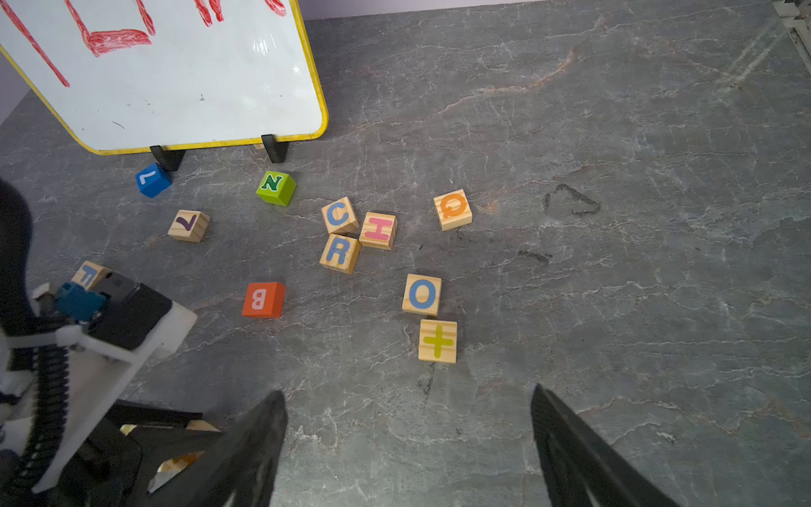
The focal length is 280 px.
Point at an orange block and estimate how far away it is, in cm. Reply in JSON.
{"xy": [266, 294], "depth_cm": 26.3}
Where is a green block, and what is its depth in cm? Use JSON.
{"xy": [277, 187], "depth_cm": 30.4}
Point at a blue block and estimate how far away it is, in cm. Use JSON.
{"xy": [153, 180], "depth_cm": 34.2}
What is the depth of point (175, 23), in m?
0.270
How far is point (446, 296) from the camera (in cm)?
25.3
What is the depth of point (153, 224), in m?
0.337
